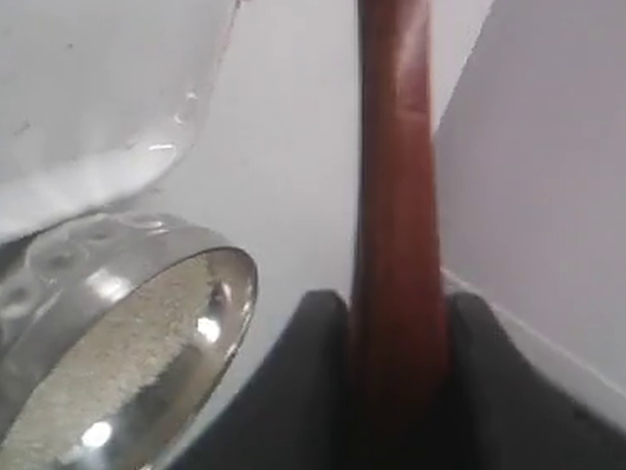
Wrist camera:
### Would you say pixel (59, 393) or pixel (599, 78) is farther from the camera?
Depth comparison of pixel (59, 393) and pixel (599, 78): the farther is pixel (599, 78).

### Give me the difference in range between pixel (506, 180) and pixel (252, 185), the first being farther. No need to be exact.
The range offset of pixel (506, 180) beyond pixel (252, 185) is 19 inches.

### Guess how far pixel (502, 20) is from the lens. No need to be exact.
Along the camera's viewing axis, pixel (502, 20) is 34 inches out.

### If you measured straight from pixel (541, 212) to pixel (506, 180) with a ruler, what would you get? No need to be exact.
The distance from pixel (541, 212) to pixel (506, 180) is 2 inches.

